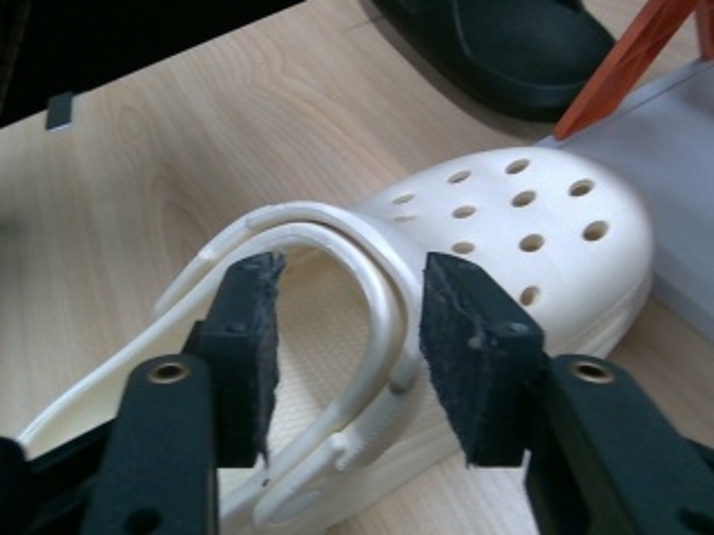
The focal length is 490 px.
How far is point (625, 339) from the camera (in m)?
0.201
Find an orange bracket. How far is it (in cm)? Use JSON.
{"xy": [619, 76], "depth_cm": 24.4}
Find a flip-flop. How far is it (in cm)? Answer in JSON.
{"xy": [527, 210], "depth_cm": 17.0}
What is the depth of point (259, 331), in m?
0.077
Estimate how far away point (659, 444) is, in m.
0.056
